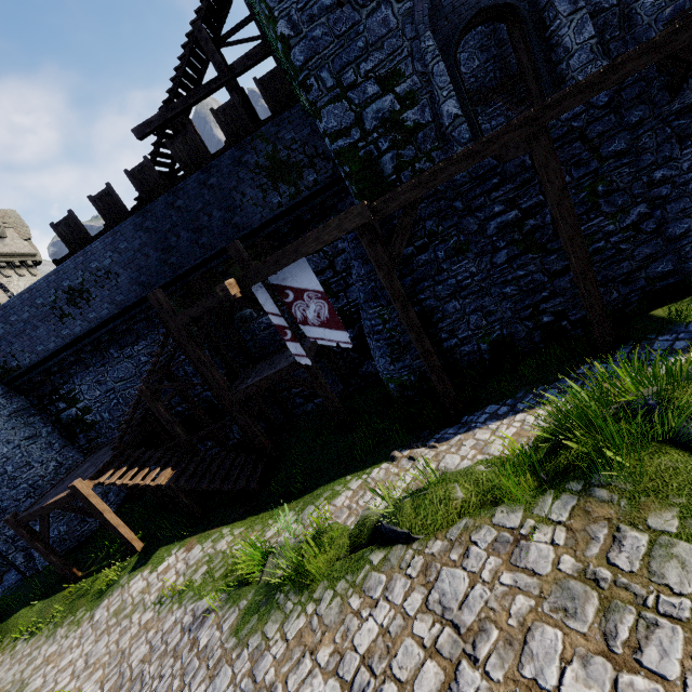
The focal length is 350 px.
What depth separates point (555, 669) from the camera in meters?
2.72

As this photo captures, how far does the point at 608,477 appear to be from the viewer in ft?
11.7

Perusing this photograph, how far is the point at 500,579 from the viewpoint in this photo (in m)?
3.54

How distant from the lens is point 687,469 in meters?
3.20

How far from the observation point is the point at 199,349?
37.0 feet

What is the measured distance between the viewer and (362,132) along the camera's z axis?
386 inches

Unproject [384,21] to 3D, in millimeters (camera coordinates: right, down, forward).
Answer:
(981, -8305, 8844)

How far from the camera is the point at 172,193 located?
1255cm

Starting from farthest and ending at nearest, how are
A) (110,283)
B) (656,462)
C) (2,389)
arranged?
(2,389) > (110,283) > (656,462)

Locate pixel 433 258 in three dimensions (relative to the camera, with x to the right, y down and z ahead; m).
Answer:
(2.57, -2.57, 10.20)

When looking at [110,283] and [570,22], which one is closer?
[570,22]

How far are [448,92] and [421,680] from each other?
11.6 m

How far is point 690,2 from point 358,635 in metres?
13.9

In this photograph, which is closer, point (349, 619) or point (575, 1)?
point (349, 619)

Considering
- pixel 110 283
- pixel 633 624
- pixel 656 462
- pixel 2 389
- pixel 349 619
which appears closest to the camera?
pixel 633 624

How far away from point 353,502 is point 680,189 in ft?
37.4

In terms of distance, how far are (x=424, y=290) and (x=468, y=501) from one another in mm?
6935

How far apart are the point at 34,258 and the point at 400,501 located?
26634 millimetres

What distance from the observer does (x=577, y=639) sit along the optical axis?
109 inches

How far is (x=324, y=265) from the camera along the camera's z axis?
45.0 feet

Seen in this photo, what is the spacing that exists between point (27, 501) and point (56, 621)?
5.82m

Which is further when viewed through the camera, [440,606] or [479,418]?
[479,418]

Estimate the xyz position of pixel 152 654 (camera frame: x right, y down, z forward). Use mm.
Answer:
(-4046, 6472, 7254)
